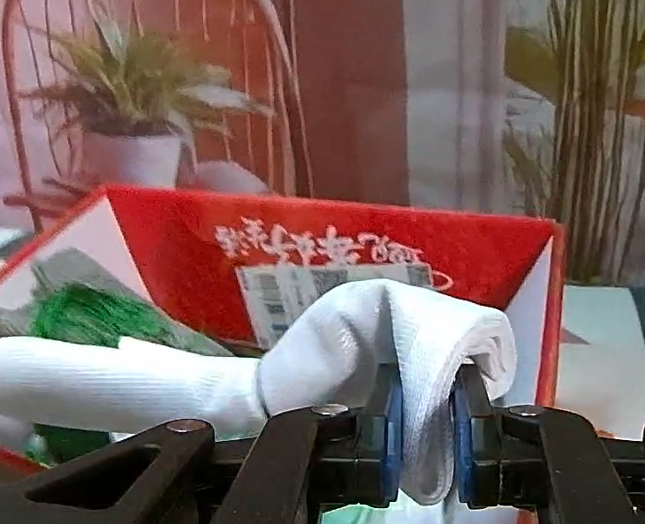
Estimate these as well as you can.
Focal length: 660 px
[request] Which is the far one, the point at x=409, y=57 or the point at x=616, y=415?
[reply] point at x=409, y=57
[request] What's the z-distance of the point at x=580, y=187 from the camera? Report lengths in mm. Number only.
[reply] 602
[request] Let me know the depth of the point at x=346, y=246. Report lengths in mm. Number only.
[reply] 399
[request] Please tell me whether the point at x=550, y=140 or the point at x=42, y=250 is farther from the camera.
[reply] point at x=550, y=140
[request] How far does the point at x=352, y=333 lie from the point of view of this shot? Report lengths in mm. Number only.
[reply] 143
